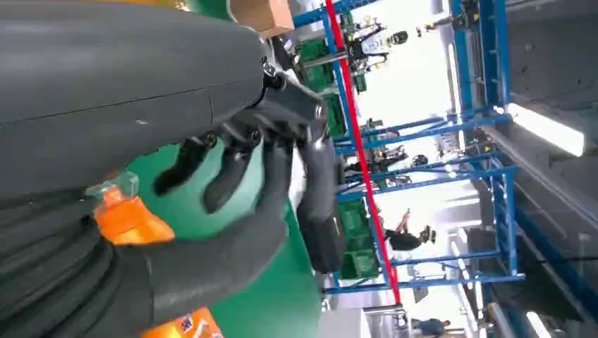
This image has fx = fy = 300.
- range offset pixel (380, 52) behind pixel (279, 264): 9.6 feet
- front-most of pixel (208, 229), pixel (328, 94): pixel (208, 229)
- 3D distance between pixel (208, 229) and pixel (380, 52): 12.2 feet
